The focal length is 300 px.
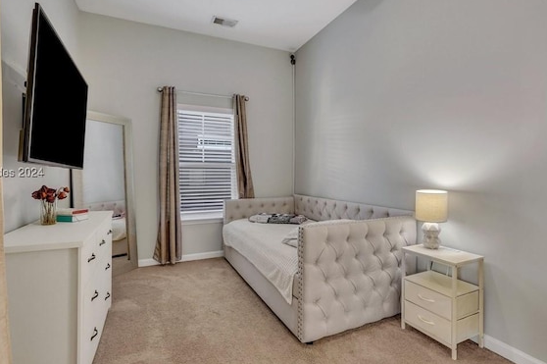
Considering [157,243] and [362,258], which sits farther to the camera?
[157,243]

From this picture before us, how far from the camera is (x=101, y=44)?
365 centimetres

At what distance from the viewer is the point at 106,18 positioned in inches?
145

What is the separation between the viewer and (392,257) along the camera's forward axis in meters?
2.42

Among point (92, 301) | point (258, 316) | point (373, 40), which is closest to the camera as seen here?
point (92, 301)

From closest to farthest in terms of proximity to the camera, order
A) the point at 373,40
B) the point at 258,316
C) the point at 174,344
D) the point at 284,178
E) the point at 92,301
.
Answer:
the point at 92,301 → the point at 174,344 → the point at 258,316 → the point at 373,40 → the point at 284,178

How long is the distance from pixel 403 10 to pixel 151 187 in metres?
3.49

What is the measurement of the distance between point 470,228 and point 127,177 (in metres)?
3.59

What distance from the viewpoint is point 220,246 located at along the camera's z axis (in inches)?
171

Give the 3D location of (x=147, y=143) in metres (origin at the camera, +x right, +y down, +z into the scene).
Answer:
(-1.64, -0.50, 3.92)

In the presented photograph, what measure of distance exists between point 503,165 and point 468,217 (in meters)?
0.45

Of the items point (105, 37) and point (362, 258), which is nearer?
point (362, 258)

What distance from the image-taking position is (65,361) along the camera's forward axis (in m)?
1.49

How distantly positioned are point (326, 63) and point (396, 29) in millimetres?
1194

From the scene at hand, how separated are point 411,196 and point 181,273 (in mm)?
2701

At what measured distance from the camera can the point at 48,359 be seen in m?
1.46

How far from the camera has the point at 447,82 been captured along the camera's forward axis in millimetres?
2312

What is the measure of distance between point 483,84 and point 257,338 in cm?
243

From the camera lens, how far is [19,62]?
192cm

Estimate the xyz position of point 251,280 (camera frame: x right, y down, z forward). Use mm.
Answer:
(-221, 991, 3053)

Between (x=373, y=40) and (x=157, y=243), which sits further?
(x=157, y=243)

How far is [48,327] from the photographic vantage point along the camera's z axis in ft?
4.78

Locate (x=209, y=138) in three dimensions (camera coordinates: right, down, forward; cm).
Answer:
(-92, -62, 428)
